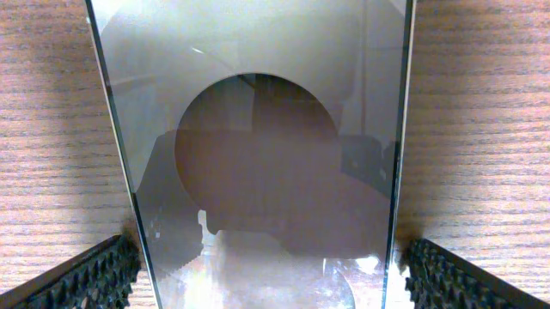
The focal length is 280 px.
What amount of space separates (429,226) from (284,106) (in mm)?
64

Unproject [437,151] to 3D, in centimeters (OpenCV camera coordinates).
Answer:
(4.9, -0.1, 8.4)

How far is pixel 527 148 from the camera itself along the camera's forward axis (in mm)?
83

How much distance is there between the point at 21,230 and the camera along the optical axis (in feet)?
0.314

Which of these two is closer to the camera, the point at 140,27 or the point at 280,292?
the point at 140,27

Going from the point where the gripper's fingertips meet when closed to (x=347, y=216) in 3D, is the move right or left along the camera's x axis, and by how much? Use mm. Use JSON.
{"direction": "right", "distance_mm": 22}

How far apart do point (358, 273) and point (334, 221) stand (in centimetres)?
2.2

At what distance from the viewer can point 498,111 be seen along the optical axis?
80mm

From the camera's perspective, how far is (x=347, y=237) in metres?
0.087

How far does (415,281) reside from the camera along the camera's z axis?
8.8 centimetres

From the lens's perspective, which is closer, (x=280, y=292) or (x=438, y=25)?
(x=438, y=25)

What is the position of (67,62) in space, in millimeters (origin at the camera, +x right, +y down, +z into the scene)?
(-59, -26, 78)

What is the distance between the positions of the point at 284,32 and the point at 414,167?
56 millimetres

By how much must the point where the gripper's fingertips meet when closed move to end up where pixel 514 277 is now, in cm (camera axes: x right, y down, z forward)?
(8.5, 1.0, 0.3)

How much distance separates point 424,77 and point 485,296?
0.056 m

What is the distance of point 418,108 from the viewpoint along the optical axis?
3.17 inches

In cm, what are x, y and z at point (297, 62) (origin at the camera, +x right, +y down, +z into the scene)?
(0.5, -2.3, 7.0)

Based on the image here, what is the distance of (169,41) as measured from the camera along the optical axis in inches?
2.72

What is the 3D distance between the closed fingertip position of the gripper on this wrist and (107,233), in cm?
5.7

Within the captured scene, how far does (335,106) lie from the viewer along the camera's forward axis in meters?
0.074

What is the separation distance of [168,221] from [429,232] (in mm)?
85

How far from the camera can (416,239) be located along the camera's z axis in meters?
0.092

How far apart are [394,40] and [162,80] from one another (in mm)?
59
